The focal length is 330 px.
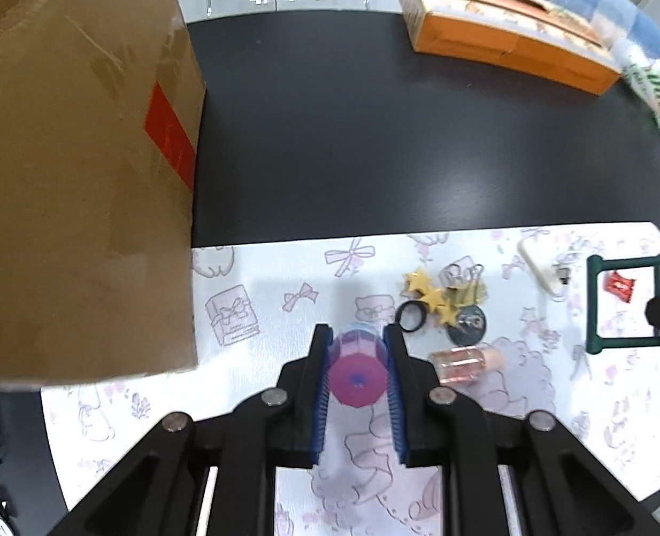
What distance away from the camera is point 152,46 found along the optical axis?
15.8 centimetres

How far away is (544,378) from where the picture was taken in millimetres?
247

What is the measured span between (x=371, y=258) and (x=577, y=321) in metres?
0.224

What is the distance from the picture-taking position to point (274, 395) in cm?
8.1

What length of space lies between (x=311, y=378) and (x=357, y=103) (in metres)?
0.294

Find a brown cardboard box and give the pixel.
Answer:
(56,163)

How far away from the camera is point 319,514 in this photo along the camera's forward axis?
218 mm

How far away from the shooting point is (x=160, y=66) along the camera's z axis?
0.577ft

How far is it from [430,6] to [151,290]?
0.387 meters

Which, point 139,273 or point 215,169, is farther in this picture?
point 215,169

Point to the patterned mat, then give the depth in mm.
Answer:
(254, 280), 261 mm

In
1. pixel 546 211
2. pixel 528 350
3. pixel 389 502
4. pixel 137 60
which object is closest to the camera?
pixel 137 60

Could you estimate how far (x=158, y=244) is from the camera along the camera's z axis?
0.633 feet

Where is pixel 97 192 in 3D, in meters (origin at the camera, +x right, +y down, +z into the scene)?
(-0.110, -0.033, 0.123)

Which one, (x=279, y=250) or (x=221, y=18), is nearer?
(x=279, y=250)

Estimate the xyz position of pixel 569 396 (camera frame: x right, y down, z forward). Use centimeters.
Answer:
(23.1, 13.2, 24.3)

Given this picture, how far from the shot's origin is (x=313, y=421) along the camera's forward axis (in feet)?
0.249

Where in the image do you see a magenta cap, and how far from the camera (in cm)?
[357, 374], 9.0 cm

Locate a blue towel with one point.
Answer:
(597, 2)

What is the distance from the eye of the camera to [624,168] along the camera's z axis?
312mm

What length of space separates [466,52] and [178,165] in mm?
356
